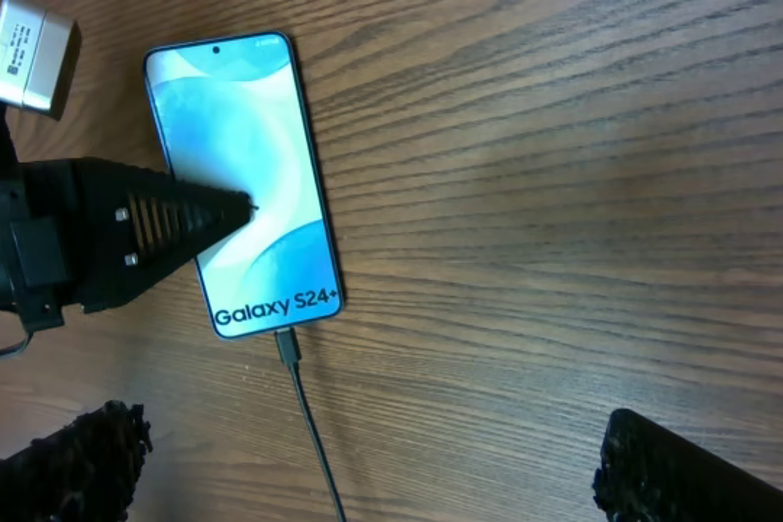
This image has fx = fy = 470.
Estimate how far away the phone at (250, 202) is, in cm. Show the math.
Real size ≈ 15.6 cm
Edge pixels: (213, 40), (279, 328)
Apparent size = √((279 - 213)² + (328 - 40)²) = 295 px
Depth = focal length × real size / apparent size = 470 × 15.6 / 295 = 24.9 cm
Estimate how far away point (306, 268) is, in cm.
26.6
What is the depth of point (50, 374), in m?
0.487
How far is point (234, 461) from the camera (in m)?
0.380
